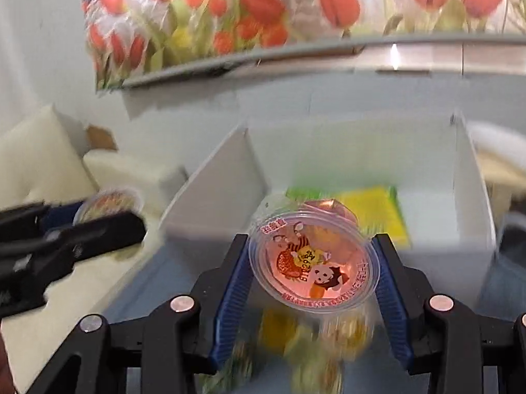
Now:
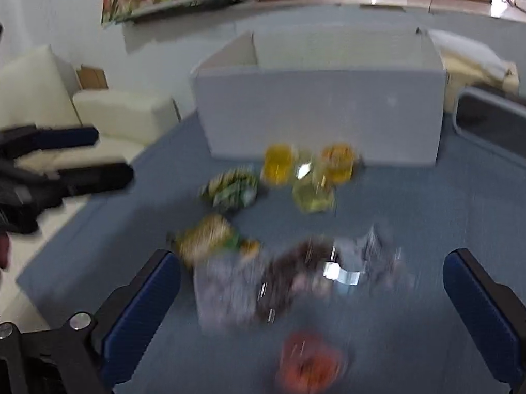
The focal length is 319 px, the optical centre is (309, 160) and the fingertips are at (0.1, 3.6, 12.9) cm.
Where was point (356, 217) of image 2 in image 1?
out of view
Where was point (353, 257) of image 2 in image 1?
out of view
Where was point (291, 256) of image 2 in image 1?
out of view
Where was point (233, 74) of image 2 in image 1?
[210, 236]
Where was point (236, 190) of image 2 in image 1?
[227, 373]
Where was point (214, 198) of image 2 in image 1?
[202, 387]
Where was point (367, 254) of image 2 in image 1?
out of view
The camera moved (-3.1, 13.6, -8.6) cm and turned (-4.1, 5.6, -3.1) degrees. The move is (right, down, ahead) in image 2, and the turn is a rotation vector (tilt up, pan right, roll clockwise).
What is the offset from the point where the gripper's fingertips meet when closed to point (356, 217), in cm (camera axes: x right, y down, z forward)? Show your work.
Same point in image 1: out of view, so can't triangulate
Depth ≈ 30.4 cm
Right of the camera = (x − centre x) × depth ÷ focal length = (356 − 309) × 30.4 ÷ 319 = 4.5 cm
Down from the camera = (y − centre y) × depth ÷ focal length = (217 − 160) × 30.4 ÷ 319 = 5.4 cm
Offset = (right, down, depth) − fingertips = (4.5, 5.4, 30.4) − (0.1, 3.6, 12.9) = (4.4, 1.8, 17.5) cm
Is that point where the fingertips would close? no
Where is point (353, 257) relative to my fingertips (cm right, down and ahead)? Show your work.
Same point in image 1: out of view, so can't triangulate
Depth ≈ 25.3 cm
Right of the camera ≈ 3.7 cm
Down from the camera ≈ 8.0 cm
Offset = (right, down, depth) − fingertips = (3.7, 8.0, 25.3) − (0.1, 3.6, 12.9) = (3.6, 4.4, 12.4) cm
Is that point where the fingertips would close? no
